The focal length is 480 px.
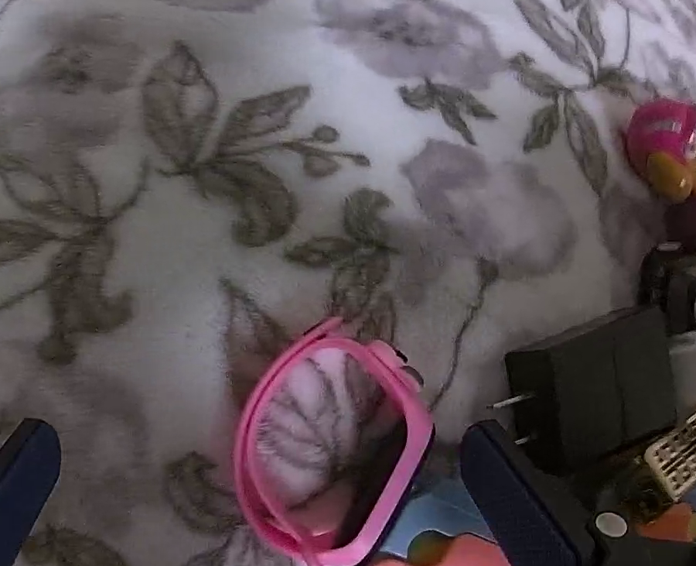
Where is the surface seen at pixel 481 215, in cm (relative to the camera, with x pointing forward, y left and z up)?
(15.6, -4.6, 2.2)

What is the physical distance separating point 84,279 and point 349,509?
104 millimetres

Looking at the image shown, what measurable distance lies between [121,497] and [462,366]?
0.110 meters

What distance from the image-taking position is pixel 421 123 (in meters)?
0.160

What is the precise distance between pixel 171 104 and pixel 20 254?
71 millimetres

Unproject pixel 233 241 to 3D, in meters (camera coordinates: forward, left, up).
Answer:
(0.138, 0.034, 0.012)

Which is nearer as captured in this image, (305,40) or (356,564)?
(356,564)

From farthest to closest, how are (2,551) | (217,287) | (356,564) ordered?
(217,287) → (356,564) → (2,551)

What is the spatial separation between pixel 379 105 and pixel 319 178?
0.121 feet

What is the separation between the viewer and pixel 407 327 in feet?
0.469

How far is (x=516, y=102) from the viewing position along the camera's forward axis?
0.561 feet

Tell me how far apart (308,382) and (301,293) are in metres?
0.026

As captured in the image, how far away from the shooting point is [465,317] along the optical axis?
0.484 ft

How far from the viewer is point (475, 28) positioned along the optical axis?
0.177 metres

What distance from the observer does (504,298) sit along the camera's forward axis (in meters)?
0.152

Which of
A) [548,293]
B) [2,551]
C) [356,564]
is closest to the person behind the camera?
[2,551]

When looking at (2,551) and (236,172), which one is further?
(236,172)

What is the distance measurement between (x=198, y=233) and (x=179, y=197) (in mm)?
14

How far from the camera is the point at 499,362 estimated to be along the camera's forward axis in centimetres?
14.7

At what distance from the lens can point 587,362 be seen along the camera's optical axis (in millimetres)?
124

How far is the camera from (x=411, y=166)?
0.155 metres

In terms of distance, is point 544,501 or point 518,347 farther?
point 518,347

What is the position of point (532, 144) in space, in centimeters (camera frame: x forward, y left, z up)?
(16.8, -7.2, 5.2)
